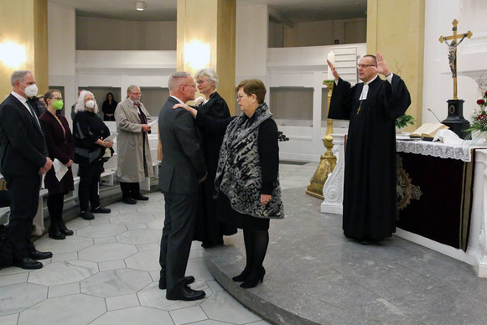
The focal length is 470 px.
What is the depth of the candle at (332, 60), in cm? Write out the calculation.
Endpoints: (331, 50), (331, 80)
True size: about 34.8 cm
Size in the image = 80 - 50 = 30 px
Distance from the camera = focal length * true size / size in the image = 470 * 34.8 / 30 = 545.2 cm
